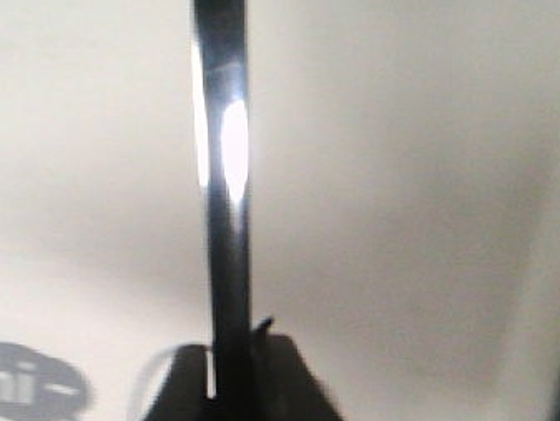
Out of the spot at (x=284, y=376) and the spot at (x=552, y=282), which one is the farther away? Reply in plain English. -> For the spot at (x=284, y=376) versus the spot at (x=552, y=282), the deeper object is the spot at (x=552, y=282).
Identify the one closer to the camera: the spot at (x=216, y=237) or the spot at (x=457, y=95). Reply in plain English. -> Between the spot at (x=216, y=237) and the spot at (x=457, y=95), the lens is nearest to the spot at (x=216, y=237).
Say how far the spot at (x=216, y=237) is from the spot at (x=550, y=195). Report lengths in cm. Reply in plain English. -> The direct distance between the spot at (x=216, y=237) and the spot at (x=550, y=195) works out to 10.4 cm.
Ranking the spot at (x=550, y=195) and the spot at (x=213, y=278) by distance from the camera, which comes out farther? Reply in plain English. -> Between the spot at (x=550, y=195) and the spot at (x=213, y=278), the object deeper in the scene is the spot at (x=550, y=195).
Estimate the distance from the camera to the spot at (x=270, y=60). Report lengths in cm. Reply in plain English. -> The spot at (x=270, y=60) appears at a camera distance of 18.3 cm.
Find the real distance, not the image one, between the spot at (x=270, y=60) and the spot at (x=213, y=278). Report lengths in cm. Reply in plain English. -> The distance separating the spot at (x=270, y=60) and the spot at (x=213, y=278) is roughly 8.7 cm.
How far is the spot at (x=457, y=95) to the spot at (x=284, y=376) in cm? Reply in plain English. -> A string stretched from the spot at (x=457, y=95) to the spot at (x=284, y=376) would measure 10.3 cm.
